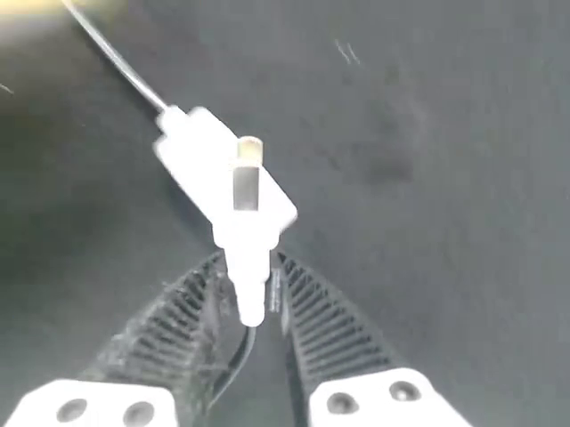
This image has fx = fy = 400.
Please tell me the depth of the white two-prong plug seen at (x=245, y=239) as seen from the camera. Spell it out.

Four inches.

If you stretched a string from pixel (x=514, y=403) straight to the white two-prong plug seen at (x=245, y=239), how long would it be? Spell it out.

Eight inches.

Farther one, pixel (x=514, y=403) or pixel (x=311, y=107)?

Pixel (x=514, y=403).

Depth estimate for pixel (x=340, y=22), please. Spell it out.

Eight inches.

what depth is pixel (x=337, y=221) at
Spell it out.

Eight inches.

Pick the nearer of pixel (x=262, y=246) and pixel (x=71, y=44).

Pixel (x=262, y=246).

Find the distance between pixel (x=173, y=31) and the camera. Spell it out.

Seven inches.

Kindly provide the distance between pixel (x=173, y=31) and pixel (x=337, y=221). Spell it out.

Four inches.

